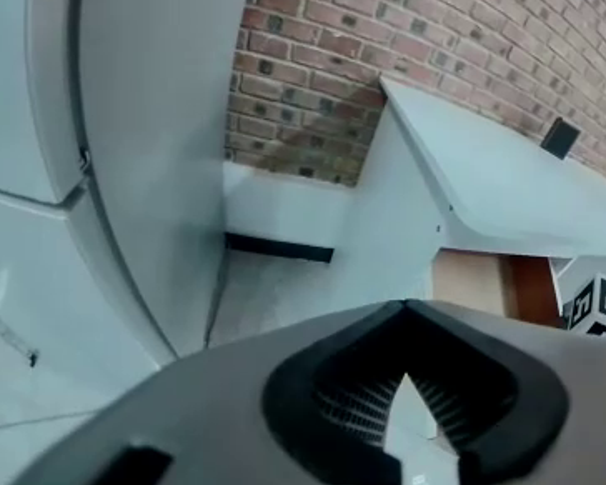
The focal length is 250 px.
Please determine how far apart the drawer seen at (498,284) and the spot at pixel (518,0) are. I need it in centimetres. Answer in JSON.

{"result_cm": 81.6}

From the camera, how far is the spot at pixel (197,259) in centimetres? Answer in JSON.

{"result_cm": 66.5}

What's the straight distance from the spot at pixel (442,132) over to the spot at pixel (197,259) in centimetres? Answer in JSON.

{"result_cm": 62.4}

